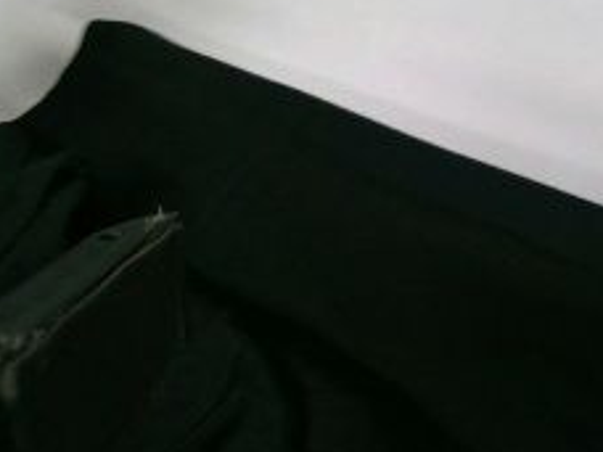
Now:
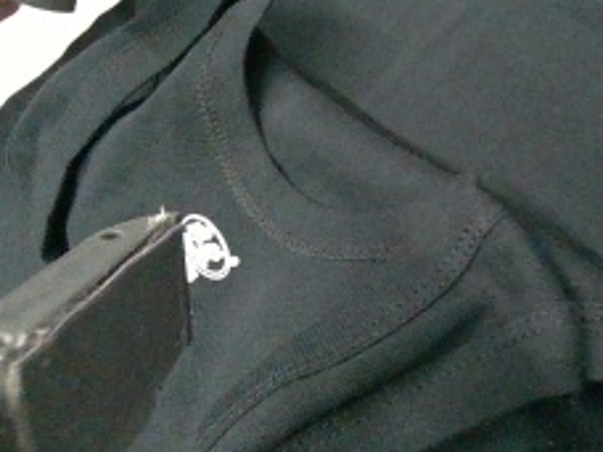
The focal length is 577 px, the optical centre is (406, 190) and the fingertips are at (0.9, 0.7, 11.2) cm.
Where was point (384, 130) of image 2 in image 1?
[194, 271]
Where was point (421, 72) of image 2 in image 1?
[220, 220]
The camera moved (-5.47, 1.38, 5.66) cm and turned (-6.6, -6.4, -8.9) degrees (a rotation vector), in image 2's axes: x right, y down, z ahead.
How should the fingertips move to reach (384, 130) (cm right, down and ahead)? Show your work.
In image 1: (194, 271)
Lens distortion: small
Corrected for the turn = (194, 271) rotated by (6.6, 6.4, 8.9) degrees = (261, 175)
Parallax in x = 261 - 384 = -123 px
Pixels from centre = 261 - 406 = -145 px
Depth = (focal length × move right - pixels from centre × move ahead) / parallax = (577 × (-5.47) - (-145) × 5.66) / (-123) = (-3156.19 - (-820.7)) / (-123) = -2335.49 / (-123) = 19.0 cm
Right of the camera = (x - centre x) × depth / focal length = (384 - 406) × 19.0 / 577 = -0.7 cm
Down from the camera = (y - centre y) × depth / focal length = (130 - 190) × 19.0 / 577 = -2.0 cm
From the fingertips = (right, down, depth) - fingertips = (-0.7, -2.0, 19.0) - (0.9, 0.7, 11.2) = (-1.6, -2.7, 7.8) cm
Between the fingers? no
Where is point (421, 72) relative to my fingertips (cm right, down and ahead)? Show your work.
In image 1: (220, 220)
Lens distortion: small
Corrected for the turn = (220, 220) rotated by (6.6, 6.4, 8.9) degrees = (291, 130)
Parallax in x = 291 - 421 = -130 px
Pixels from centre = 291 - 406 = -115 px
Depth = (focal length × move right - pixels from centre × move ahead) / parallax = (577 × (-5.47) - (-115) × 5.66) / (-130) = (-3156.19 - (-650.9)) / (-130) = -2505.29 / (-130) = 19.3 cm
Right of the camera = (x - centre x) × depth / focal length = (421 - 406) × 19.3 / 577 = 0.5 cm
Down from the camera = (y - centre y) × depth / focal length = (72 - 190) × 19.3 / 577 = -3.9 cm
From the fingertips = (right, down, depth) - fingertips = (0.5, -3.9, 19.3) - (0.9, 0.7, 11.2) = (-0.4, -4.6, 8.1) cm
Between the fingers? no
